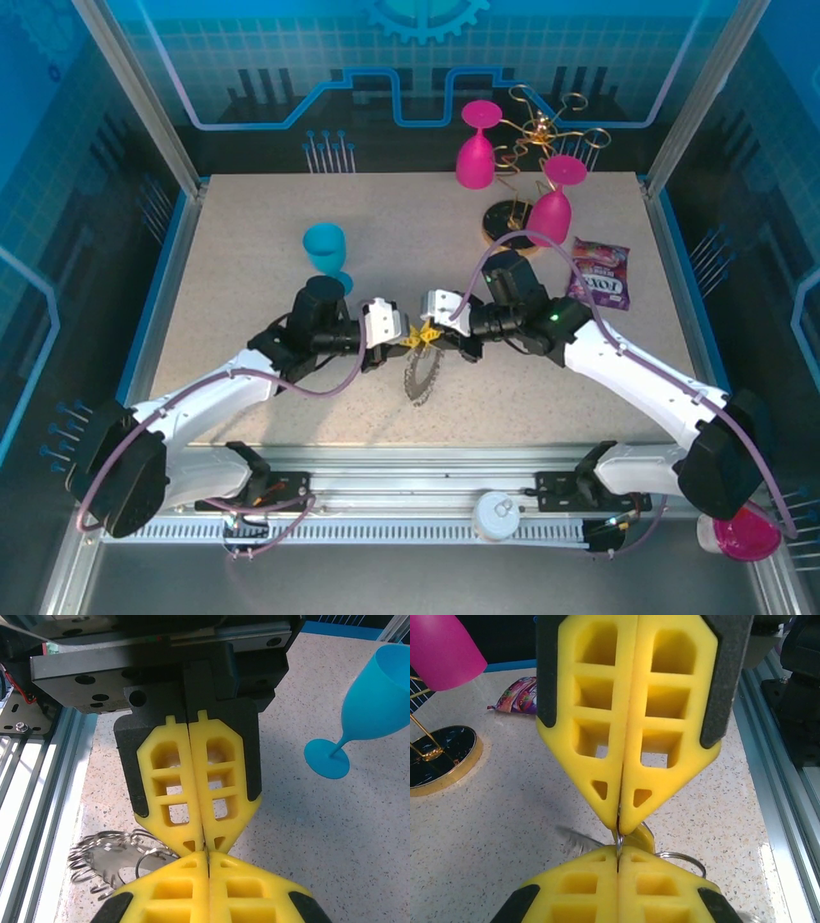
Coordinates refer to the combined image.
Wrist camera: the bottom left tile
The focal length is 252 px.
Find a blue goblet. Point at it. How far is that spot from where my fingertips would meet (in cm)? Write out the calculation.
Where the fingertips would meet: pixel (209, 864), depth ≈ 9.3 cm
Blue goblet: pixel (377, 698), depth ≈ 25.7 cm
Ahead = object depth − fingertip depth = 25.7 − 9.3 = 16.4 cm
Right of the fingertips ≈ 17.6 cm
Down from the fingertips ≈ -11.0 cm
Distance = √(ahead² + right² + down²) = √(16.4² + 17.6² + (-11.0)²) = 26.5 cm
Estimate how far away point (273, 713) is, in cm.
43.1
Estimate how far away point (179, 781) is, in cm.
10.3
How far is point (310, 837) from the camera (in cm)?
32.4
